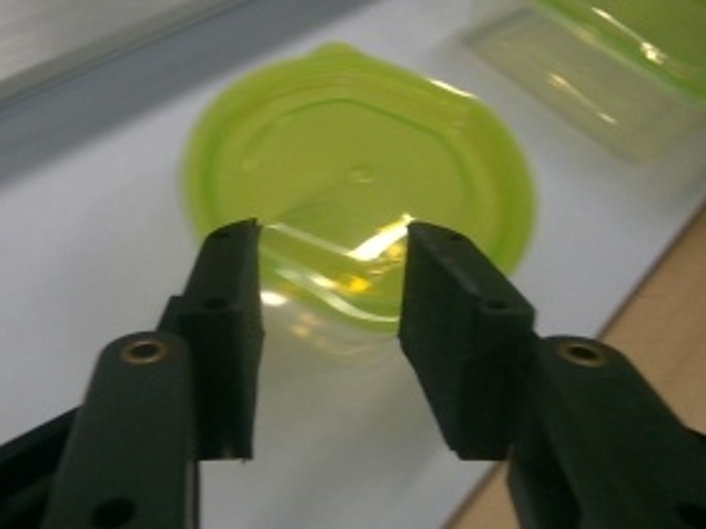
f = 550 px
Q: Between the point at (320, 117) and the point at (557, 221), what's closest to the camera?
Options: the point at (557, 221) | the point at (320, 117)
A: the point at (320, 117)
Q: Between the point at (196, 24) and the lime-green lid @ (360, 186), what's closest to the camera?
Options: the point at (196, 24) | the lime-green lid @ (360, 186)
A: the lime-green lid @ (360, 186)
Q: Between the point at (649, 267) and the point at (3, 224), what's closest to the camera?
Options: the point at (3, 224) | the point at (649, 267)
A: the point at (3, 224)
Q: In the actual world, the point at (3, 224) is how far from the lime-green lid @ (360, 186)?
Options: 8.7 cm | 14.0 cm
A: 14.0 cm
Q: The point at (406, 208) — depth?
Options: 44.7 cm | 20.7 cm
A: 20.7 cm
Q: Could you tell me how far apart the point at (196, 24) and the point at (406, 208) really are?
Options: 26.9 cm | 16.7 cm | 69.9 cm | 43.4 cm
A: 16.7 cm
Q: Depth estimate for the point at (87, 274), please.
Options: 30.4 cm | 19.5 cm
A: 19.5 cm
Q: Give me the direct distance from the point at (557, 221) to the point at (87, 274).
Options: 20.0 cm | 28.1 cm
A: 20.0 cm
